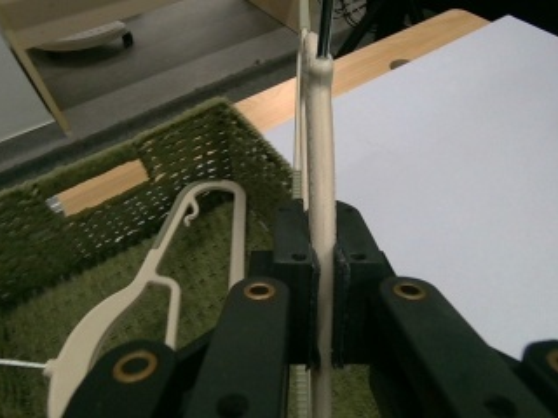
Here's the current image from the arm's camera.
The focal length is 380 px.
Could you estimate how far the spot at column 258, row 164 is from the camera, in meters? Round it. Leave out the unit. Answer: 0.33
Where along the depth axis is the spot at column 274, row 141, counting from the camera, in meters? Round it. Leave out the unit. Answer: 0.48
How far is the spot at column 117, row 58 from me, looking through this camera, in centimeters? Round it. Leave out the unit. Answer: 169
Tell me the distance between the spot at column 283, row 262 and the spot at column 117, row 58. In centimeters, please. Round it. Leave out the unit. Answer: 190
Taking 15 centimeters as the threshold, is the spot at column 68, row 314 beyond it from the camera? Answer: Yes
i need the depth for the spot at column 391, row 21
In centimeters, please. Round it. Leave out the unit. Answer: 159
